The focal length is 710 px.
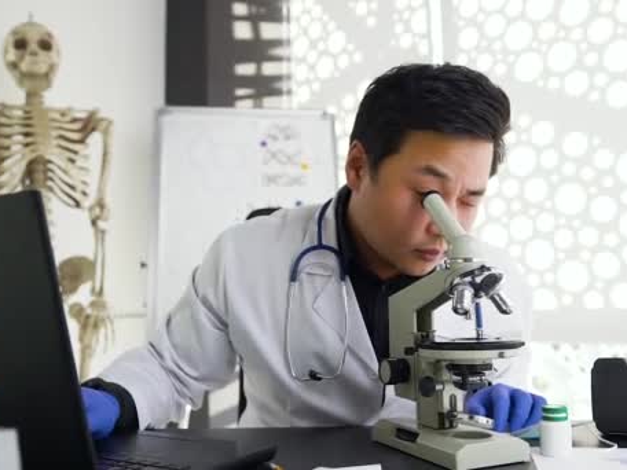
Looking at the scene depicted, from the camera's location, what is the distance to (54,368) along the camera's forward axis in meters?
0.58

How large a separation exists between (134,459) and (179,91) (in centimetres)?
263

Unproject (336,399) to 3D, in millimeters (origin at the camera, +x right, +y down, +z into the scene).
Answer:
(49, 352, 1520)

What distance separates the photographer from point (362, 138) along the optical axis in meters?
1.56

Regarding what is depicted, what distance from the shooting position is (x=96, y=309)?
109 inches

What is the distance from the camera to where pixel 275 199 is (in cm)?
291

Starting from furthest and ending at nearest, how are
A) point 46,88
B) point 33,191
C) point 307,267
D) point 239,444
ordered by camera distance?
point 46,88 > point 307,267 > point 239,444 > point 33,191

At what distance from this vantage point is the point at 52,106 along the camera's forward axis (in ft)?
10.2

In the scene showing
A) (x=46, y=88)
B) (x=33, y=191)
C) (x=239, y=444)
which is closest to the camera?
(x=33, y=191)

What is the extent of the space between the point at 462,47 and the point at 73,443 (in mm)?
2755

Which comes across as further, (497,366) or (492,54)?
(492,54)

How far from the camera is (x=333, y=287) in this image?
5.04 ft

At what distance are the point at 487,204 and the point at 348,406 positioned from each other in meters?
1.65

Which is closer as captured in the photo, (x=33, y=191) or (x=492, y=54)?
(x=33, y=191)

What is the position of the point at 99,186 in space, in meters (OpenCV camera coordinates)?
(-0.86, -0.20, 2.85)

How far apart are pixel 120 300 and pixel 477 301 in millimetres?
2461

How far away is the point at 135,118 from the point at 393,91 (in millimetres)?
2133

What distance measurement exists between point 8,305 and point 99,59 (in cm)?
289

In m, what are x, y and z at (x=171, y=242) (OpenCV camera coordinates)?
(-0.57, 0.03, 2.84)

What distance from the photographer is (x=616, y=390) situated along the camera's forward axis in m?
1.18

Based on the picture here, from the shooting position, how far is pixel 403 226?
140 centimetres

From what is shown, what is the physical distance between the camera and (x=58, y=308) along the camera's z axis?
57cm
